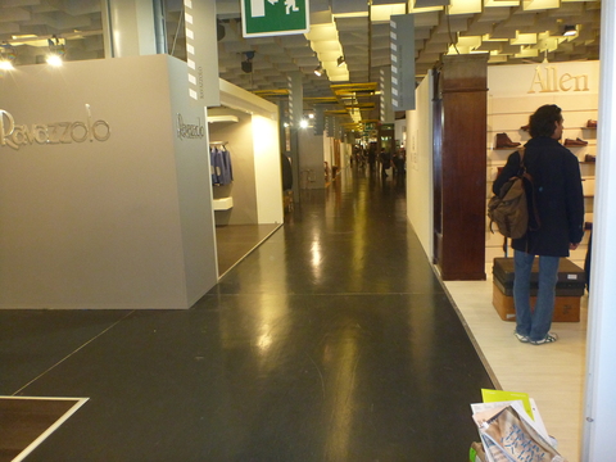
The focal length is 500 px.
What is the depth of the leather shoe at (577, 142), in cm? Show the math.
Opposite edges: (563, 143), (587, 142)
Real size parallel to the image plane ≈ 28.7 cm
Size in the image = √((587 − 563)² + (143 − 142)²) = 24 px
Depth = focal length × real size ÷ size in the image = 500 × 28.7 ÷ 24 = 597.9 cm
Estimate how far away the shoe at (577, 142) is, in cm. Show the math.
Opposite edges: (563, 143), (587, 142)
Real size parallel to the image plane ≈ 29.4 cm
Size in the image = √((587 − 563)² + (143 − 142)²) = 24 px
Depth = focal length × real size ÷ size in the image = 500 × 29.4 ÷ 24 = 612.5 cm
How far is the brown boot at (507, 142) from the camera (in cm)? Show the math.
Opposite edges: (495, 144), (520, 144)
Real size parallel to the image plane ≈ 31.8 cm
Size in the image = 520 − 495 = 25 px
Depth = focal length × real size ÷ size in the image = 500 × 31.8 ÷ 25 = 636.0 cm
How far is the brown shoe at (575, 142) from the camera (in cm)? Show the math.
Opposite edges: (563, 143), (587, 141)
Real size parallel to the image plane ≈ 29.6 cm
Size in the image = √((587 − 563)² + (143 − 141)²) = 24 px
Depth = focal length × real size ÷ size in the image = 500 × 29.6 ÷ 24 = 616.7 cm
